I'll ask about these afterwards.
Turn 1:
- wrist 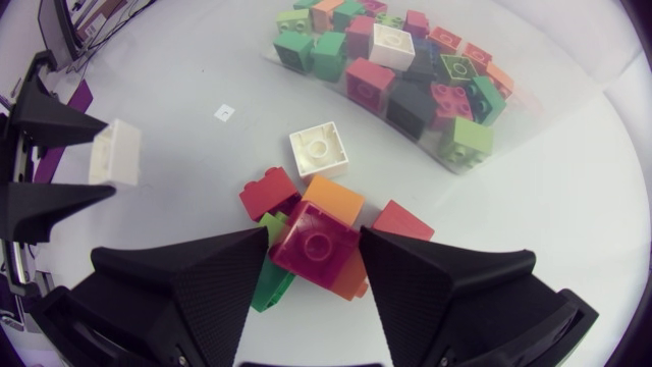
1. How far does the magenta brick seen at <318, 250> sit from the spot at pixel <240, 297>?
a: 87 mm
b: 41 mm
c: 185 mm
b: 41 mm
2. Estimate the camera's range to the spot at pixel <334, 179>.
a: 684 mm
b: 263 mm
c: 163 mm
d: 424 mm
c: 163 mm
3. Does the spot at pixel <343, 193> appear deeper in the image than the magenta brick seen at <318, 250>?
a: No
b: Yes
b: Yes
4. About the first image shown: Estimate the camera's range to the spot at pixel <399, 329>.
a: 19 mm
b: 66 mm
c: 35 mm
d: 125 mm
b: 66 mm
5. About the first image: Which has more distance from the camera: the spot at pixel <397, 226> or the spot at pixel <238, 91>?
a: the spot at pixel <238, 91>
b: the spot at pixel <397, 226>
a: the spot at pixel <238, 91>
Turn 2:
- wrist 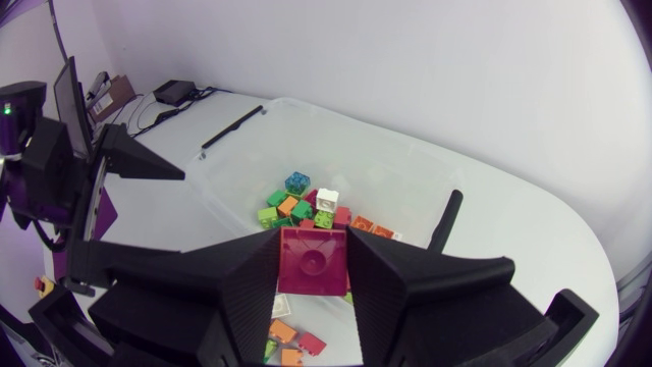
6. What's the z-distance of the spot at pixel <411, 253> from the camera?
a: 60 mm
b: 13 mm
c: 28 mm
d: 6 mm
a: 60 mm
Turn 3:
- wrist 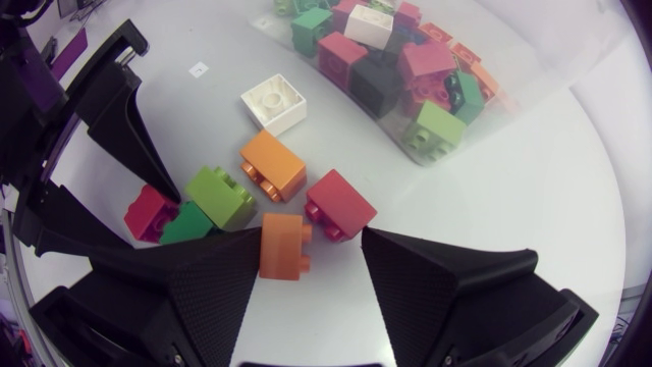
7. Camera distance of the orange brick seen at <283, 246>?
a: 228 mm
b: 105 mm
b: 105 mm
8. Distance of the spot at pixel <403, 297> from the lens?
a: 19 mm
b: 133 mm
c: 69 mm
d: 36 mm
c: 69 mm
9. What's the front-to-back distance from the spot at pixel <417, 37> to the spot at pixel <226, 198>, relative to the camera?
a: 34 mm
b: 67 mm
a: 34 mm
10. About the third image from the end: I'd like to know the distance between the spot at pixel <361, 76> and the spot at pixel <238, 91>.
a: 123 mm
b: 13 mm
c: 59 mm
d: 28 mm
a: 123 mm
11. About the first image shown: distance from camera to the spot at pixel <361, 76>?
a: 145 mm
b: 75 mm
a: 145 mm
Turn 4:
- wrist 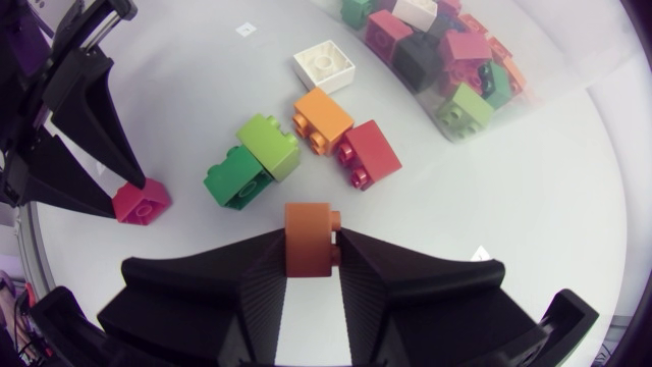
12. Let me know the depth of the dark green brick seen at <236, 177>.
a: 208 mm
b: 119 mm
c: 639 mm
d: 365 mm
b: 119 mm
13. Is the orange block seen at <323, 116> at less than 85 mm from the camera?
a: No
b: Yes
a: No
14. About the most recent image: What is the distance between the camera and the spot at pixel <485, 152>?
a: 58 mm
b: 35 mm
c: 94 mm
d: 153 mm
d: 153 mm
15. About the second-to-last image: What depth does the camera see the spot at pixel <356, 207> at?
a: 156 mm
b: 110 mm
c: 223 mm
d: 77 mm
b: 110 mm
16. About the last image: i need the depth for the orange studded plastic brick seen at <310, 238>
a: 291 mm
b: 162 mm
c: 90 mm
c: 90 mm
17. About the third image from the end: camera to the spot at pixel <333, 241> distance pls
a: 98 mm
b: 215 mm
a: 98 mm
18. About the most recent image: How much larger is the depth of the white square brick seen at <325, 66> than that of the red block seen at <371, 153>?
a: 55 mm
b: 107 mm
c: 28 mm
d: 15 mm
c: 28 mm
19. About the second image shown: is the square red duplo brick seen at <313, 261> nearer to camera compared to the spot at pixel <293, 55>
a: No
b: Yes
b: Yes
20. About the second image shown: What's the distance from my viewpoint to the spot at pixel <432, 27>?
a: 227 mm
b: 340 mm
b: 340 mm
